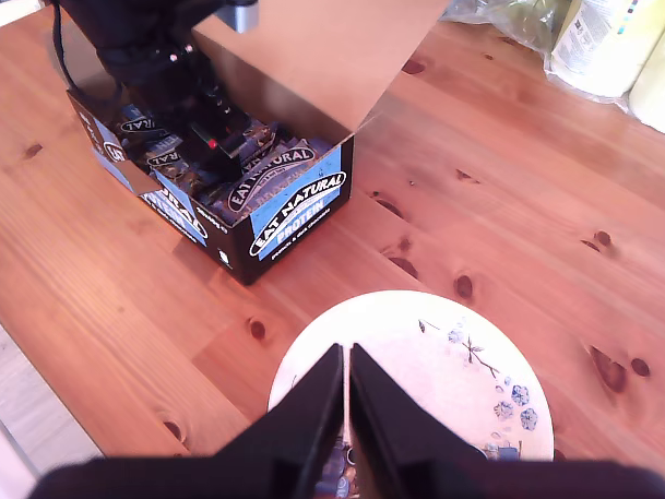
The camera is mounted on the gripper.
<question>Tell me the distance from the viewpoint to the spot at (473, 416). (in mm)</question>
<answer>364</answer>
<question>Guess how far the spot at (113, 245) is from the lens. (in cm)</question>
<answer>46</answer>
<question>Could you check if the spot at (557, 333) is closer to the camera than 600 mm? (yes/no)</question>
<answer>Yes.</answer>
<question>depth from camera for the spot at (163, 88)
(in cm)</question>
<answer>35</answer>
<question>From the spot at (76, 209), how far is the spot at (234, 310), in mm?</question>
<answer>200</answer>
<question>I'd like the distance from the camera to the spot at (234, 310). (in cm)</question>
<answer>42</answer>
